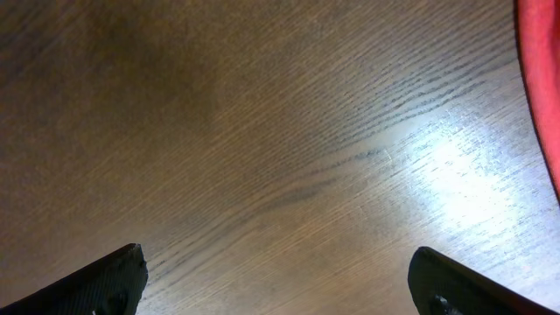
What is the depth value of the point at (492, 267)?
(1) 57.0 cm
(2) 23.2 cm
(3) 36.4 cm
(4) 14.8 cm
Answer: (2) 23.2 cm
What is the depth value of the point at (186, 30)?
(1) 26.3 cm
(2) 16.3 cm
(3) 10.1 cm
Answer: (2) 16.3 cm
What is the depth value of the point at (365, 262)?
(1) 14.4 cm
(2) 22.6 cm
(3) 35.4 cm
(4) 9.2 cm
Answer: (2) 22.6 cm
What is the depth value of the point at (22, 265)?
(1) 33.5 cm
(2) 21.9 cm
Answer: (2) 21.9 cm
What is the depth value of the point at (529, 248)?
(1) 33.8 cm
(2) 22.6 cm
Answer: (2) 22.6 cm
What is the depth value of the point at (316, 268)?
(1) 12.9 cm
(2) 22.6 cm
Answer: (2) 22.6 cm
